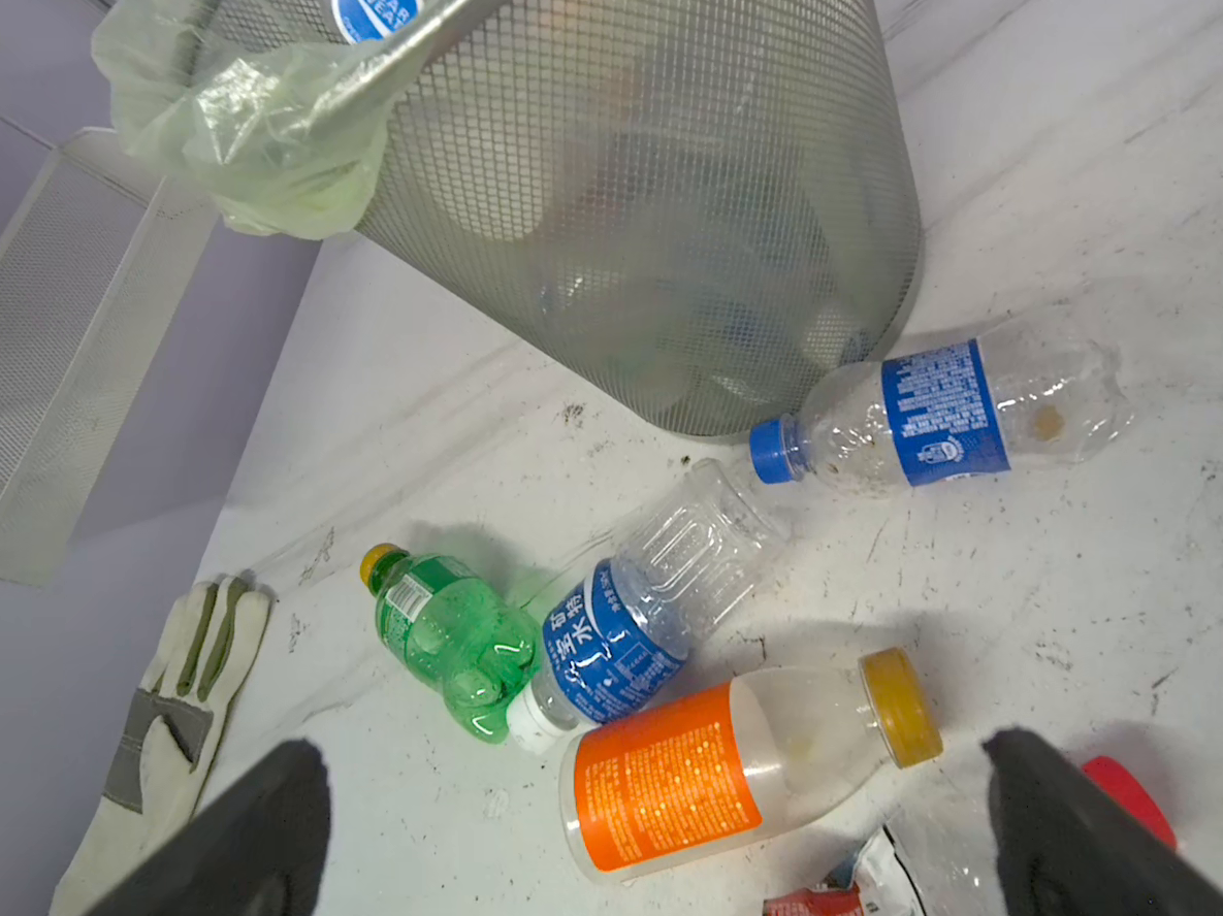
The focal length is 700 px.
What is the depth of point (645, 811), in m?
0.28
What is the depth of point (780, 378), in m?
0.34
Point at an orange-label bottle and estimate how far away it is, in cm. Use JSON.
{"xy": [663, 785], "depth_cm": 28.5}
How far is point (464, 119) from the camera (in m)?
0.18
